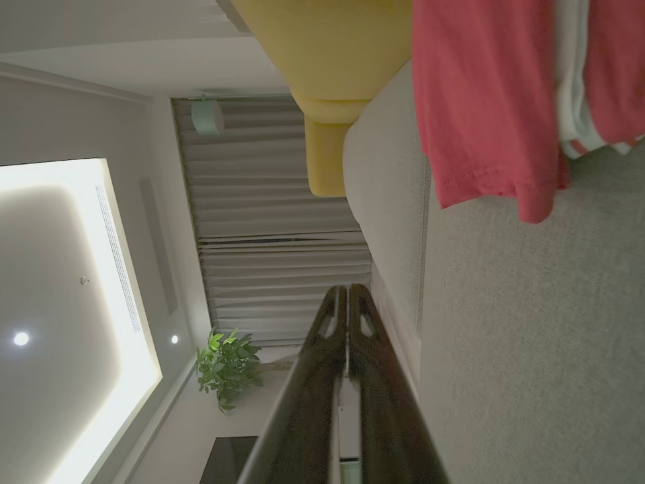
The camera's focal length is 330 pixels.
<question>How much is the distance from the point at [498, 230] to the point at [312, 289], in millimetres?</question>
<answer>Looks like 3907 mm.</answer>
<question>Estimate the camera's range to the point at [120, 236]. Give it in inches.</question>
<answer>The point at [120, 236] sits about 120.7 in away.</answer>
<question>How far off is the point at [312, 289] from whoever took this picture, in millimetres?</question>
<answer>4063 mm, roughly.</answer>
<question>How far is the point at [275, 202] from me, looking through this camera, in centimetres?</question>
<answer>The camera is 377.6 cm from the point at [275, 202].</answer>
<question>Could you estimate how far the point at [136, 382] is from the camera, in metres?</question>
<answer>That's 3.302 m.</answer>
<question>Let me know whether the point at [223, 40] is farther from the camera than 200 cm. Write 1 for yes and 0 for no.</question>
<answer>0</answer>
